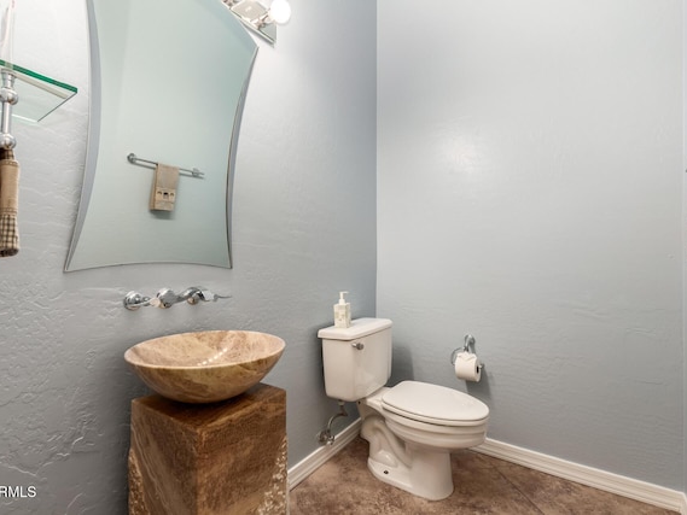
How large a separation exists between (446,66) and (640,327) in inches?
65.9

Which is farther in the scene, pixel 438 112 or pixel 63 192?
pixel 438 112

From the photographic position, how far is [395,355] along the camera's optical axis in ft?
7.38

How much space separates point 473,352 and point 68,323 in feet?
5.97

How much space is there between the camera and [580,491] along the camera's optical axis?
169 centimetres

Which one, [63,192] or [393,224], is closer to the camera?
[63,192]

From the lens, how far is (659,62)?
1.61m

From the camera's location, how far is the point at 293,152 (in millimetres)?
1738

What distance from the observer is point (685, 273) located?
1535 millimetres

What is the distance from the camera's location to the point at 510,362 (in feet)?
6.28

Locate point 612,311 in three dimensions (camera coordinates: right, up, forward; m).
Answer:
(1.24, -0.25, 1.69)

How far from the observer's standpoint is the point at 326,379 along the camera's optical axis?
5.94ft

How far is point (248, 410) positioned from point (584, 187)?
177cm

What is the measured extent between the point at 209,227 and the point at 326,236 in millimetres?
702

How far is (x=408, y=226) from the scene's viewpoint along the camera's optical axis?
2237mm

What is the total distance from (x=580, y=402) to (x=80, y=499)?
2026 millimetres

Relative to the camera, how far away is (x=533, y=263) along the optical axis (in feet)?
6.12

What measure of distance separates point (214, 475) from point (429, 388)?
1175mm

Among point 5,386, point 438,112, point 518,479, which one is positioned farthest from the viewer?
point 438,112

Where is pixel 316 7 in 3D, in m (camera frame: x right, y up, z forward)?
(-0.14, 1.30, 1.88)

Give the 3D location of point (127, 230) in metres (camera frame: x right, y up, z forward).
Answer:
(-0.68, 0.08, 1.13)

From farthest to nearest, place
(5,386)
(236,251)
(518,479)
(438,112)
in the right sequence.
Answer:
(438,112)
(518,479)
(236,251)
(5,386)

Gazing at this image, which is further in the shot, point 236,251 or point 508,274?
point 508,274
